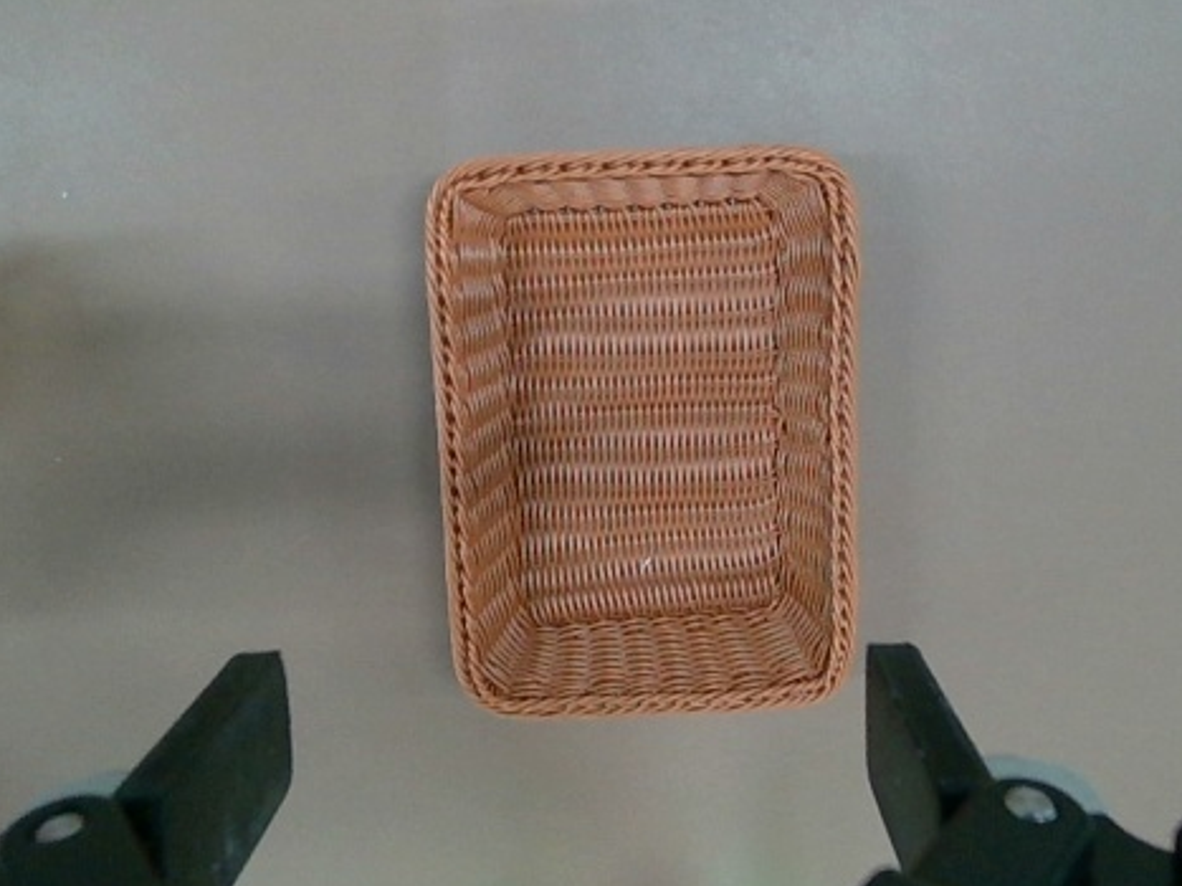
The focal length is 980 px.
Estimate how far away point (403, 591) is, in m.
0.652
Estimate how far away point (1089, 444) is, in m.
0.635
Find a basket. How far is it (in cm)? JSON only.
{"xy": [646, 310], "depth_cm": 62.2}
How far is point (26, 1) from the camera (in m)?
0.595
